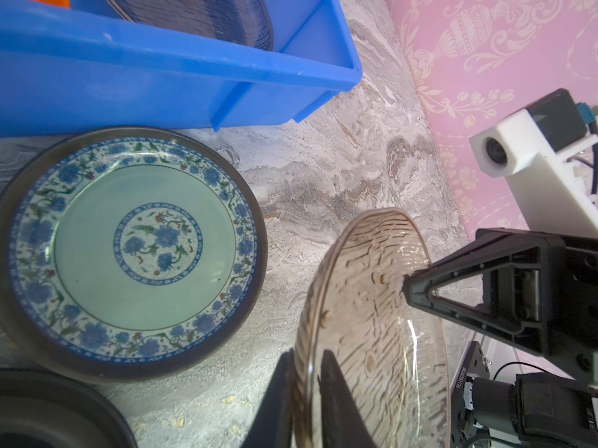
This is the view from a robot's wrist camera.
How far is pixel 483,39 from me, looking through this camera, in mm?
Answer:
500
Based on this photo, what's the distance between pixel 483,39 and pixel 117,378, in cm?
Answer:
74.2
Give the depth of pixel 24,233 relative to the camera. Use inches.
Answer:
5.3
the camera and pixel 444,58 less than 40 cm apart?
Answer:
no
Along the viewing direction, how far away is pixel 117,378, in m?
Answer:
0.142
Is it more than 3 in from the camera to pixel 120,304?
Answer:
yes
